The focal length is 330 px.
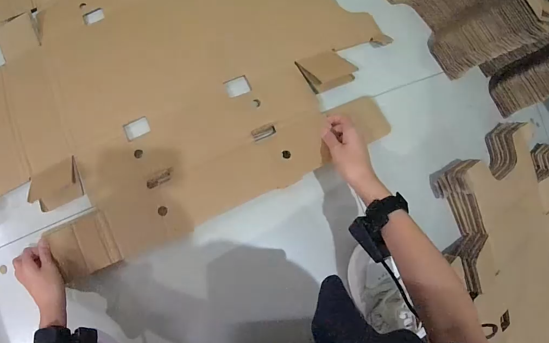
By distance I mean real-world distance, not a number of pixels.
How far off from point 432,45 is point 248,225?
57.3 cm

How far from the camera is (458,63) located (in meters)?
0.619

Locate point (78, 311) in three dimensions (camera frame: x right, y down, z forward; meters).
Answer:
(-0.292, 0.216, 0.411)

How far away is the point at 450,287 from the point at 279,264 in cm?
26.4

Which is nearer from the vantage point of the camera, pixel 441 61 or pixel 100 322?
pixel 100 322

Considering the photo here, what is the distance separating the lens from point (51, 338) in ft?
0.981

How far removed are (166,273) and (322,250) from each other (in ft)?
0.793

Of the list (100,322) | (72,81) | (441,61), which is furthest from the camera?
(441,61)

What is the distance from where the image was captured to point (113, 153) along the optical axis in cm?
46.3

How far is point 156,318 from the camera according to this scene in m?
0.438

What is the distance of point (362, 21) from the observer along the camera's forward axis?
0.614 meters

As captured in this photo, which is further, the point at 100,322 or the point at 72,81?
the point at 72,81

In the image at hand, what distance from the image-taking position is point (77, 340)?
0.333 meters

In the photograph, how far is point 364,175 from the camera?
0.430 metres

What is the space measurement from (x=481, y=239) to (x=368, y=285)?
26.7 centimetres

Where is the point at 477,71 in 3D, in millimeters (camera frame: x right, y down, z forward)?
(512, -246, 686)

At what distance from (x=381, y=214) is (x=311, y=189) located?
140 mm

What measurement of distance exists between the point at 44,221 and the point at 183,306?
257 mm

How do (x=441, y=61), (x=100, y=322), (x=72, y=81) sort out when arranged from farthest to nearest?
(x=441, y=61), (x=72, y=81), (x=100, y=322)

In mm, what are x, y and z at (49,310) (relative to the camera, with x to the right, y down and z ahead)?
(-274, 175, 318)

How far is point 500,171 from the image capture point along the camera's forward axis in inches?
22.36

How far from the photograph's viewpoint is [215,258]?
0.465 metres
